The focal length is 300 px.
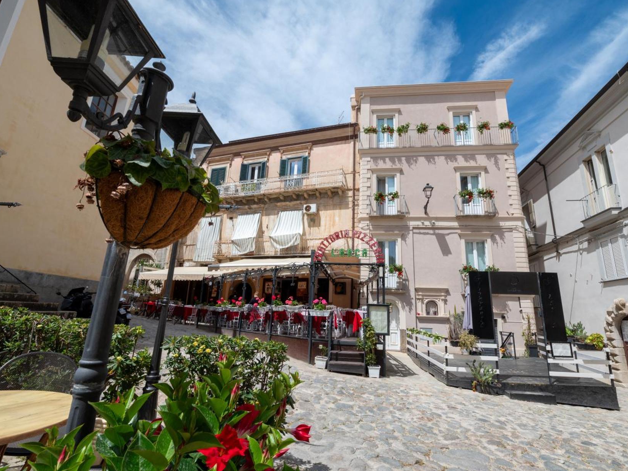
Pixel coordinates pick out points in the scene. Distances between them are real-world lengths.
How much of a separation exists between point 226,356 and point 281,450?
1575mm

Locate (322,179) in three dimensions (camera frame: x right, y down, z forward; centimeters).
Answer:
(57, -320, 1741)

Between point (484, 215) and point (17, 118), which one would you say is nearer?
point (17, 118)

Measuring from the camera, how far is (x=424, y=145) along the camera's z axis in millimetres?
15171

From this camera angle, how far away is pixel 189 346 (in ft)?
11.6

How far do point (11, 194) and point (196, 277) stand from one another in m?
8.42

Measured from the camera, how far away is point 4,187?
795cm

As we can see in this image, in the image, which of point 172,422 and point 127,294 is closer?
point 172,422

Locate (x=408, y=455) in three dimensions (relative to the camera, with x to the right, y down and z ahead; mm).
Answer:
(1213, 2801, 3742)

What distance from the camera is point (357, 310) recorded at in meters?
9.72

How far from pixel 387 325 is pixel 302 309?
104 inches

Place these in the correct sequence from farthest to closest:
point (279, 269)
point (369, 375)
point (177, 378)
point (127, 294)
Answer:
point (127, 294)
point (279, 269)
point (369, 375)
point (177, 378)

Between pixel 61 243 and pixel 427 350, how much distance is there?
11.7 m

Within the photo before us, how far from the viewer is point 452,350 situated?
11077 millimetres

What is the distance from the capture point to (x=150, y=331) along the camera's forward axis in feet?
37.6

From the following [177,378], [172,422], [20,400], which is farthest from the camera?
[20,400]

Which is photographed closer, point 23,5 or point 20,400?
point 20,400

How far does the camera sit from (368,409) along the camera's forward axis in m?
5.42

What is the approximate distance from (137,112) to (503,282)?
32.6 feet

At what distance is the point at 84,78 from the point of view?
1965mm

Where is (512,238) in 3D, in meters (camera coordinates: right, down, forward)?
(9.00, 0.15, 13.21)

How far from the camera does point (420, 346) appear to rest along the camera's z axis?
36.1ft

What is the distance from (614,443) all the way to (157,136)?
24.5 ft
